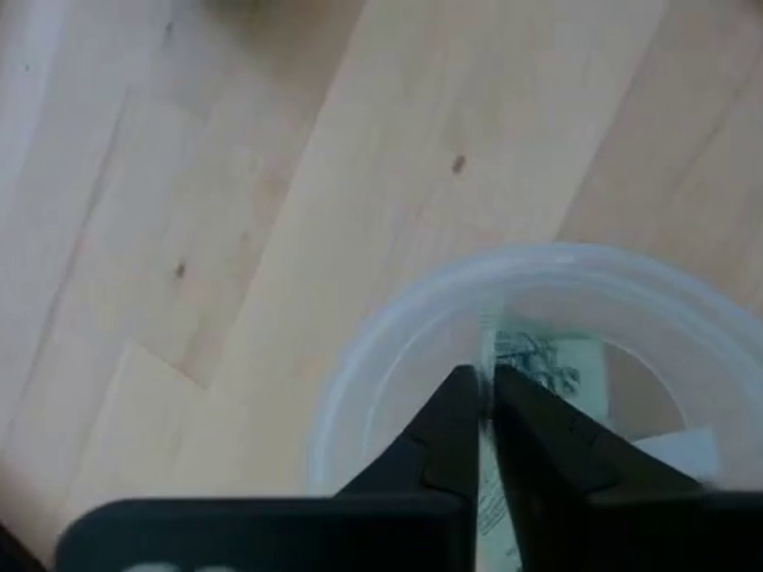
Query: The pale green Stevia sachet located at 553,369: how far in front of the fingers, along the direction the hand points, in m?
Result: 0.035m or so.
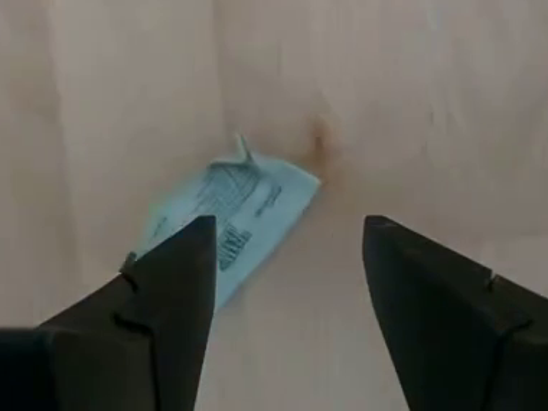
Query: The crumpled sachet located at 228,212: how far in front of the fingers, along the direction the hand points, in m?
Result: 0.027m or so.
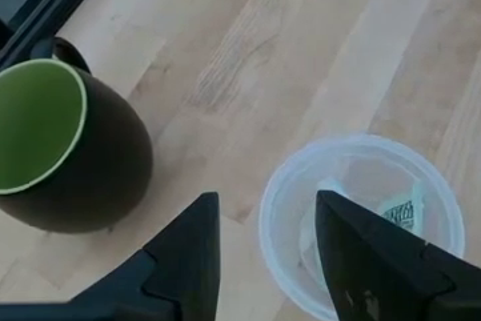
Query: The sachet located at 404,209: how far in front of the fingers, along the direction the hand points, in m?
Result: 0.122m or so.
